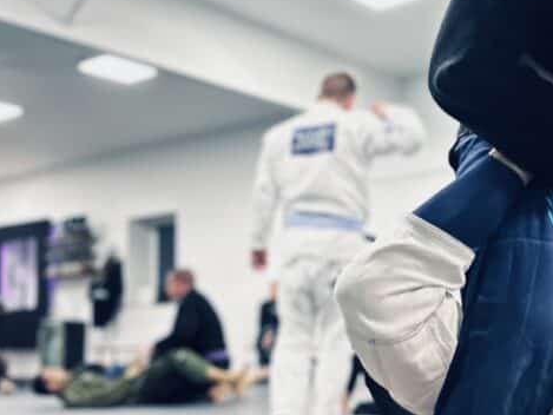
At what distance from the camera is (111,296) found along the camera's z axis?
10007 mm

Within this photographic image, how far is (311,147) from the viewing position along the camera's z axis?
3927 mm

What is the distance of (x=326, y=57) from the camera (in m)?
8.13

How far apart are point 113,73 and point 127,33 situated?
0.65 meters

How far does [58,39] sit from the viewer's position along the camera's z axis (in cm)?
629

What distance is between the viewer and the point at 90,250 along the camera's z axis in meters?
10.5

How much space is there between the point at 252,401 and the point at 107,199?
490 cm

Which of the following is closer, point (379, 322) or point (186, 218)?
point (379, 322)

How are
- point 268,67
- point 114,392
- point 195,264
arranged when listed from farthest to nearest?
1. point 195,264
2. point 268,67
3. point 114,392

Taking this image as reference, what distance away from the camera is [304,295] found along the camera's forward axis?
3.78m

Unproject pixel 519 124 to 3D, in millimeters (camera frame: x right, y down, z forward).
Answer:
(325, -111, 1132)

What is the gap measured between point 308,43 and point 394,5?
52.5 inches

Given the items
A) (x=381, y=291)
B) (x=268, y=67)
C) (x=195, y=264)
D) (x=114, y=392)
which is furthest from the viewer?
(x=195, y=264)

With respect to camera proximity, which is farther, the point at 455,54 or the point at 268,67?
the point at 268,67

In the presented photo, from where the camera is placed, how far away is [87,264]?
10.4 meters

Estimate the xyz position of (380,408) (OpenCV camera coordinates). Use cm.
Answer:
(17, 33, 141)

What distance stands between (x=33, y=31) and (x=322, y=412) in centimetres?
375

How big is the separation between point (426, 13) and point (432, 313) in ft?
20.2

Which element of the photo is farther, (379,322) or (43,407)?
(43,407)

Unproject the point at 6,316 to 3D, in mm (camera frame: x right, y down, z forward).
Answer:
(-3201, 1306, 10808)

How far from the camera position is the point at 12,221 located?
11.9 metres

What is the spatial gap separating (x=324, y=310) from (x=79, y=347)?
7.14 meters

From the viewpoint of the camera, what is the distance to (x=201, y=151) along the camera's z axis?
957cm
